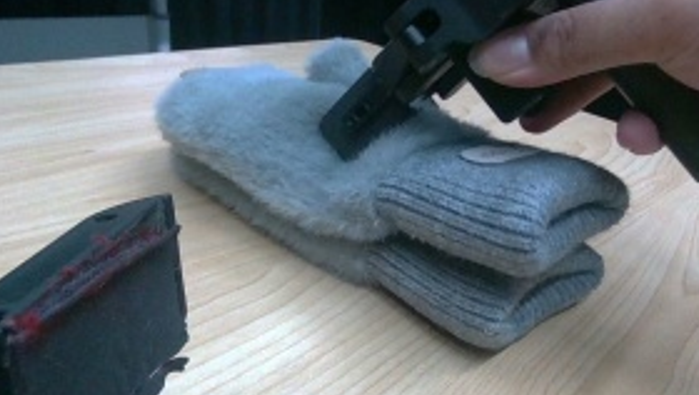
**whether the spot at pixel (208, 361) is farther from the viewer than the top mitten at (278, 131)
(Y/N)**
N

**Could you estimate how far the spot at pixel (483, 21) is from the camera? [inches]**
6.3 in

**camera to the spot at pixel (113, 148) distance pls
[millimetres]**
321 mm

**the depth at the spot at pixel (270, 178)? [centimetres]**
23.1 cm

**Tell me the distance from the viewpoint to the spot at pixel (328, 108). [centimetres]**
23.5 cm

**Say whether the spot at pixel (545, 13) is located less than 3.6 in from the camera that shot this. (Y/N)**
N

